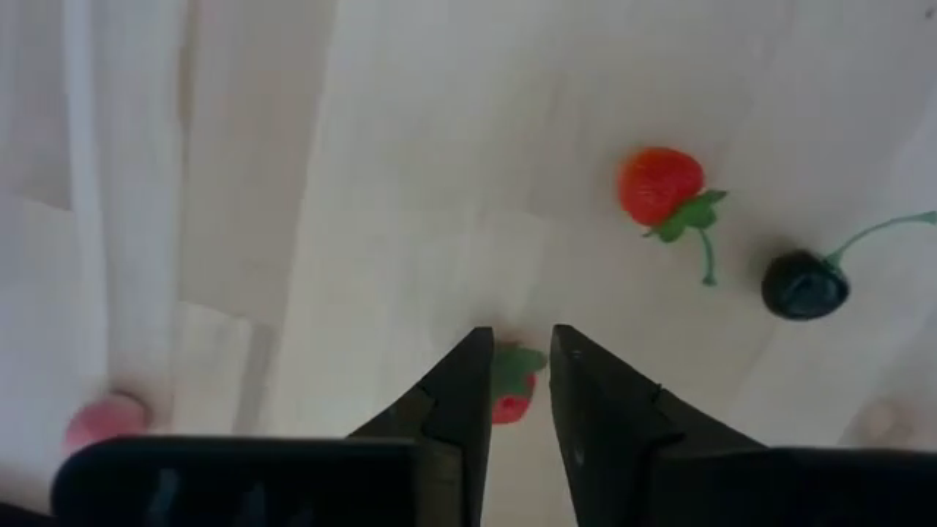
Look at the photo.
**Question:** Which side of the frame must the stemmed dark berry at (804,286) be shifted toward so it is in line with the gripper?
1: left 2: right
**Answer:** 1

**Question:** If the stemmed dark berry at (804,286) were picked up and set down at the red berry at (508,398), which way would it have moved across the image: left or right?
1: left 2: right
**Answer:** 1

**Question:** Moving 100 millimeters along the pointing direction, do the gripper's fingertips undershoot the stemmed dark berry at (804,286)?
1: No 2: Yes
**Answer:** 1

